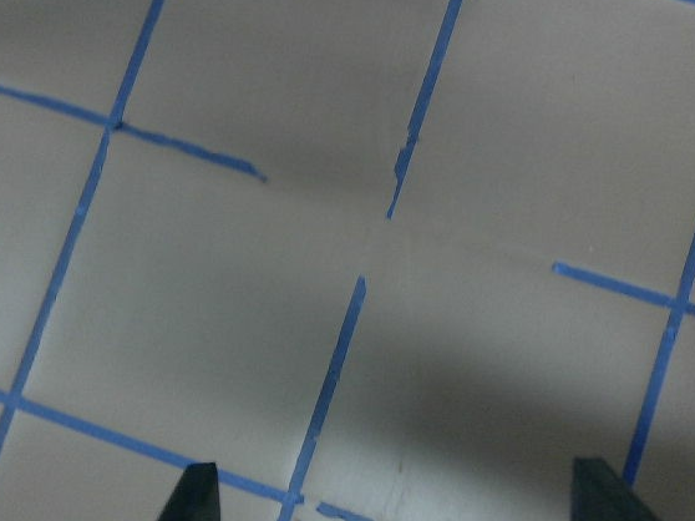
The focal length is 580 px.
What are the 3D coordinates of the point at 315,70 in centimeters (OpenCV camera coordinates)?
(-2.5, -15.1, 45.9)

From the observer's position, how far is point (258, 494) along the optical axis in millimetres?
450

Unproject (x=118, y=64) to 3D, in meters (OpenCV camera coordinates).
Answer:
(-0.183, -0.157, 0.461)

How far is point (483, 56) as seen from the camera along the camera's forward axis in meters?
0.459

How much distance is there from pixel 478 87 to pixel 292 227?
0.185 metres

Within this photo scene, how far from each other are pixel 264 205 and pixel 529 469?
29.3 cm

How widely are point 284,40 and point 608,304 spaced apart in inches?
13.02

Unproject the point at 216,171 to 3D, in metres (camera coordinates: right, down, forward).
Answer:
(-0.104, -0.071, 0.457)

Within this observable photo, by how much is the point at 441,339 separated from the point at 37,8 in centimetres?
41.8

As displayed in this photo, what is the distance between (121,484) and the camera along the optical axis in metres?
0.451

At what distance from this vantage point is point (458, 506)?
44.8 centimetres

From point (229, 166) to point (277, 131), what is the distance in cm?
4.7

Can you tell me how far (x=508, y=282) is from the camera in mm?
453

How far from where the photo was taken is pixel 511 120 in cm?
45.7

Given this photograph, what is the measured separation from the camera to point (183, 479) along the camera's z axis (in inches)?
5.35

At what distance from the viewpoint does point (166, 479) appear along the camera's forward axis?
0.451 m

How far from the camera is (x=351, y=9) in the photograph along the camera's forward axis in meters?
0.461

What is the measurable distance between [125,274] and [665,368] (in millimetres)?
431
